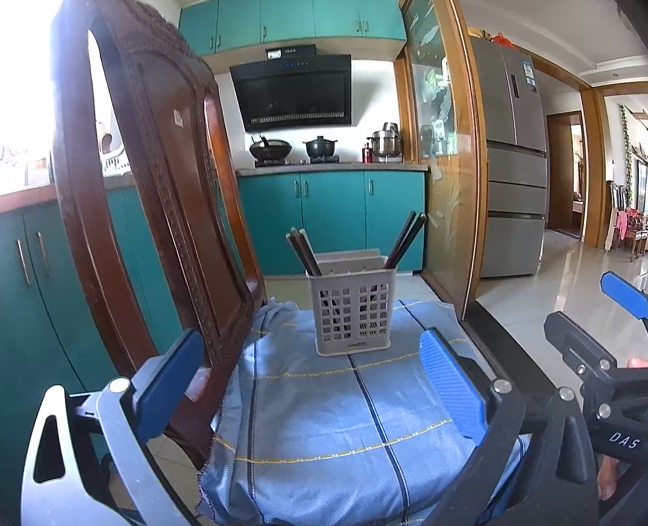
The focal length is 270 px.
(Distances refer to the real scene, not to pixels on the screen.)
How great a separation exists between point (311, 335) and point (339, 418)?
210 mm

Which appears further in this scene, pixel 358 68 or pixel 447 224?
pixel 358 68

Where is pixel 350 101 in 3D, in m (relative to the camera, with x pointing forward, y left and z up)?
(1.792, -0.219, 1.251)

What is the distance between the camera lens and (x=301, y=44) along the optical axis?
1.491m

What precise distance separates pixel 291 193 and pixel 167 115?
1.442m

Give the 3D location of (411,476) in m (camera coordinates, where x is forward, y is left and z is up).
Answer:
(0.215, -0.101, -0.239)

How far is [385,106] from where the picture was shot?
1.955 metres

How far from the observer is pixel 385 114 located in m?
1.976

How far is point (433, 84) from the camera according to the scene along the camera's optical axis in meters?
1.314

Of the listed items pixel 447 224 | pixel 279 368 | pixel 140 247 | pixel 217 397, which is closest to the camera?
pixel 217 397

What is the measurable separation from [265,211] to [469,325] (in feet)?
4.656

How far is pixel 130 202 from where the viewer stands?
631 millimetres

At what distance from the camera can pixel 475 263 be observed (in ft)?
3.880

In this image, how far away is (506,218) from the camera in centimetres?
154.2

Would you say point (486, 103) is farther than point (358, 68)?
No

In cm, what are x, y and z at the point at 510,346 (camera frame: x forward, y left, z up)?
(99.5, -89.6, -40.2)

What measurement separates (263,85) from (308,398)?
6.658 ft

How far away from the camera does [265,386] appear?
1.211ft

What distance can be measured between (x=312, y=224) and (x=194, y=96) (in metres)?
1.411

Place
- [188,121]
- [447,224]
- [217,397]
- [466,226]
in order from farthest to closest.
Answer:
[447,224] → [466,226] → [188,121] → [217,397]

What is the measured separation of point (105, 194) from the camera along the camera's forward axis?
0.491ft

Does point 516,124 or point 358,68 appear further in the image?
point 358,68

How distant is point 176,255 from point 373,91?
7.503 ft
